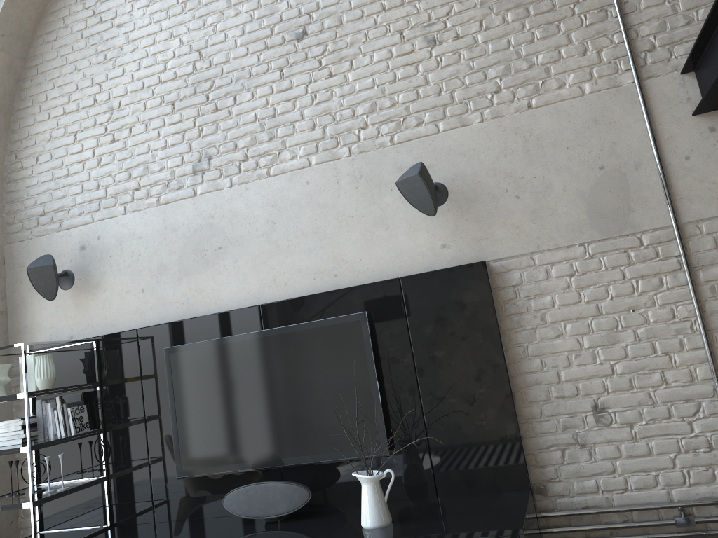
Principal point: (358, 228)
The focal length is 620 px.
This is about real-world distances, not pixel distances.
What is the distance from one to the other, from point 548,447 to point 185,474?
6.77 ft

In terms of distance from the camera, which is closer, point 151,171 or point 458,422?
point 458,422

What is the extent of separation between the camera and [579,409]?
10.4 feet

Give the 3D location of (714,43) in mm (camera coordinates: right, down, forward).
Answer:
(1604, -838, 2798)

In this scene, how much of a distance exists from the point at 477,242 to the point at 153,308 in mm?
2132

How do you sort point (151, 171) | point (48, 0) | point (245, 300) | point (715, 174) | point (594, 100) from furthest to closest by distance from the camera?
point (48, 0) → point (151, 171) → point (245, 300) → point (594, 100) → point (715, 174)

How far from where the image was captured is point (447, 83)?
362 cm

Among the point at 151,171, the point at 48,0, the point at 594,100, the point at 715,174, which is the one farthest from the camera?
the point at 48,0

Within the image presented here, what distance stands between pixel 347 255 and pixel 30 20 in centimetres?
309

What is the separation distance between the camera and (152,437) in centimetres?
381

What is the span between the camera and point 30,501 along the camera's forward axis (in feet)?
10.9

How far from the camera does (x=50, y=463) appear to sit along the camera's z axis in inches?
158

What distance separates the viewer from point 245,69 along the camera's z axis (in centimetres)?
407

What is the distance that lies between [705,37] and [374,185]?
182cm

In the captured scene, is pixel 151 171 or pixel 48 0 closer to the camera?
pixel 151 171

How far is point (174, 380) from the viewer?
12.3 ft

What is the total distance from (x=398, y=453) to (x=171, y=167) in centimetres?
233

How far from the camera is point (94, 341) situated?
402 centimetres

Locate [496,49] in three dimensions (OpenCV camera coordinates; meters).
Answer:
(0.79, -1.03, 3.55)

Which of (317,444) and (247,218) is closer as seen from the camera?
(317,444)

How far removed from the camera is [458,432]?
3.25m

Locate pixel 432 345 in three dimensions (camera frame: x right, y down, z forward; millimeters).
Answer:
(396, 632, 3350)

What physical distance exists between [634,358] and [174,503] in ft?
9.00
